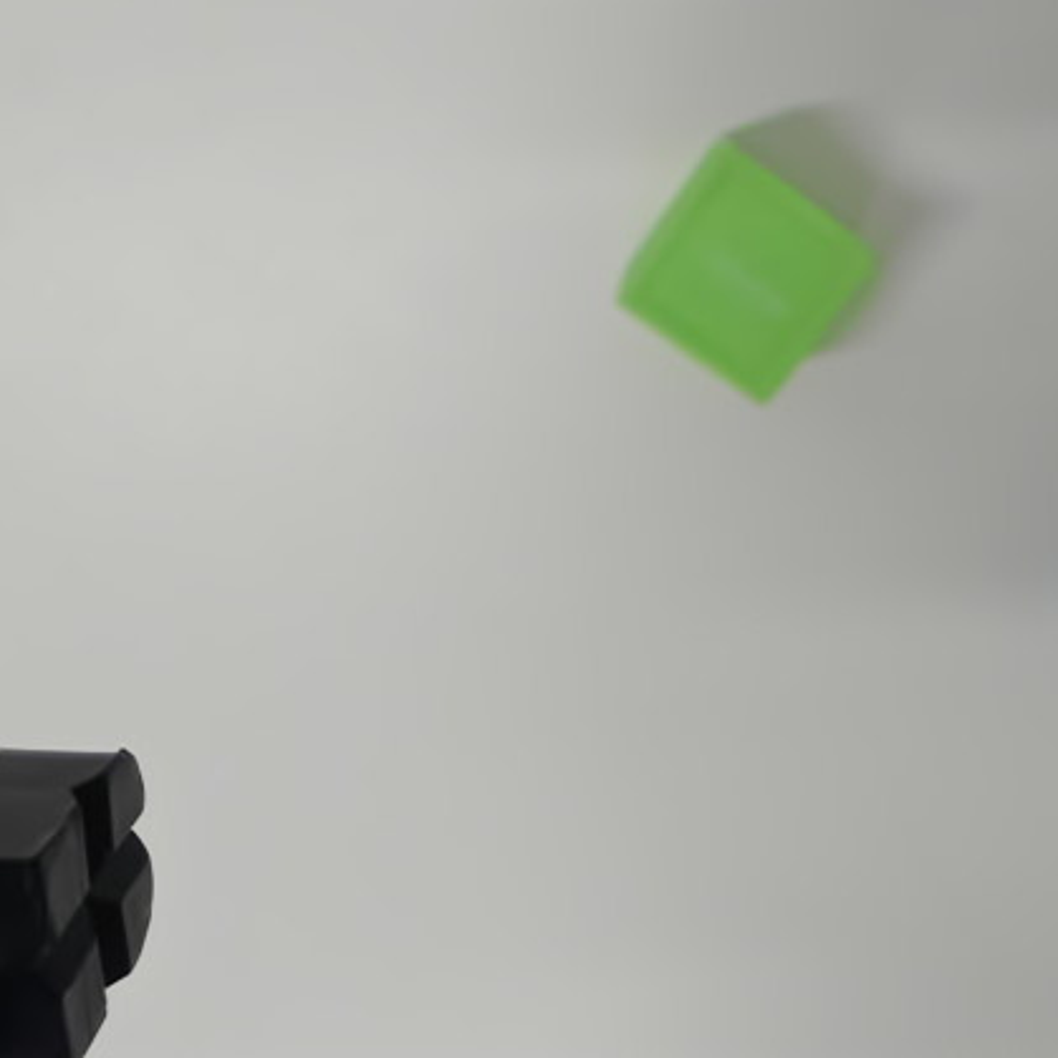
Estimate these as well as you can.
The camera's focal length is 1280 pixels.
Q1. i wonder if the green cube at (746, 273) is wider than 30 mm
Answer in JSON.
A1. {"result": true}

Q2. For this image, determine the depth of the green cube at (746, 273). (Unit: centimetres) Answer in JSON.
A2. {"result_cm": 35.8}

